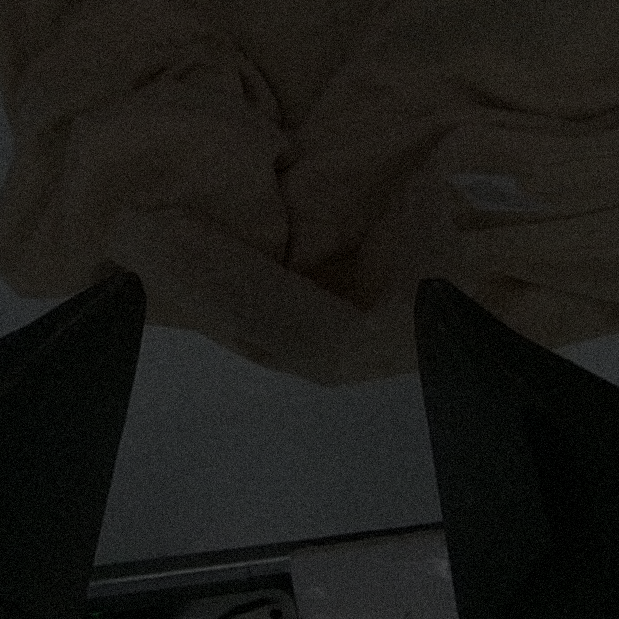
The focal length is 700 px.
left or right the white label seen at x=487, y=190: Right.
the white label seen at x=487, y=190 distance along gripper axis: 93 millimeters.
